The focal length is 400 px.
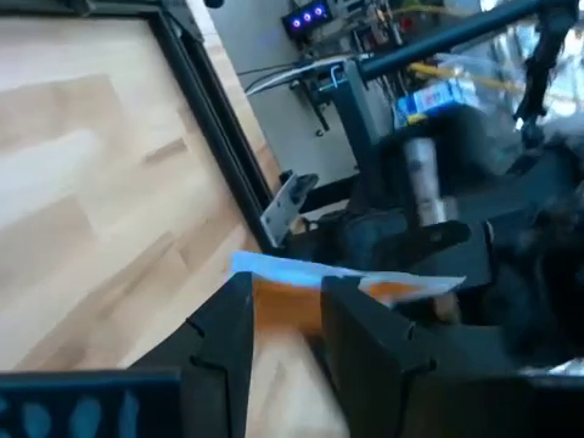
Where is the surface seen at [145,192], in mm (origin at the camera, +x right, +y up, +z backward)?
(-144, 26, -375)

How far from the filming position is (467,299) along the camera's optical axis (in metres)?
0.194

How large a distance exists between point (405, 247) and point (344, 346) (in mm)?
125

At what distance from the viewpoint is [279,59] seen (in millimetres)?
3774

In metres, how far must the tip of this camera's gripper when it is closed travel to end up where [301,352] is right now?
0.500

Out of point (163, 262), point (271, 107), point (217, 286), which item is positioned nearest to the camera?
point (163, 262)

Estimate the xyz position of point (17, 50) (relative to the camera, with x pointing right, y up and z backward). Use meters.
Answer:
(-0.214, 0.132, -0.288)

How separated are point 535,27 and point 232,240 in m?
0.727

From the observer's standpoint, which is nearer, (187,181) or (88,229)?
(88,229)

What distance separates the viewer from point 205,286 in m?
0.419

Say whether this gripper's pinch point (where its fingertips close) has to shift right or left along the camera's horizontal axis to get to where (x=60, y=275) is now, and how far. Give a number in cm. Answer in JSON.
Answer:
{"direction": "left", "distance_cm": 16.8}

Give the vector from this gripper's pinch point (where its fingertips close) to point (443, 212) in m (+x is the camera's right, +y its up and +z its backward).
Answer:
(0.075, 0.023, -0.094)

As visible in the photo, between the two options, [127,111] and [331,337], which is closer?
[331,337]

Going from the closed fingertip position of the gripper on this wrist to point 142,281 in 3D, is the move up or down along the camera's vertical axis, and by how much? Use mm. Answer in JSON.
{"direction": "down", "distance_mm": 36}

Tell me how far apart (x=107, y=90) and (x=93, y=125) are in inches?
1.94

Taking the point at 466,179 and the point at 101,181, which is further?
the point at 101,181

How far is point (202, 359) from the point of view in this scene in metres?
0.061

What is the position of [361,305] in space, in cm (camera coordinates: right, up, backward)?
(1.5, -1.9, -8.7)

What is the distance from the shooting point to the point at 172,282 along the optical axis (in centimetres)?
37.4

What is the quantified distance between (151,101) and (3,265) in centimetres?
24.6

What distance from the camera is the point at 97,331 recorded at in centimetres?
28.6

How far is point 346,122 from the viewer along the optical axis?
84.4 cm

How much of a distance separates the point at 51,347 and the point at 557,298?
0.951 ft

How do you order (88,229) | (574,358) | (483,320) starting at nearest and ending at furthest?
(574,358), (483,320), (88,229)

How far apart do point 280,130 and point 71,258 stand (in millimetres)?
2732

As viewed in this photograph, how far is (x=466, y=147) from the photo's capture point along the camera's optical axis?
207 mm

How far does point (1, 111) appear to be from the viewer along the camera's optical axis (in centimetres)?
26.3
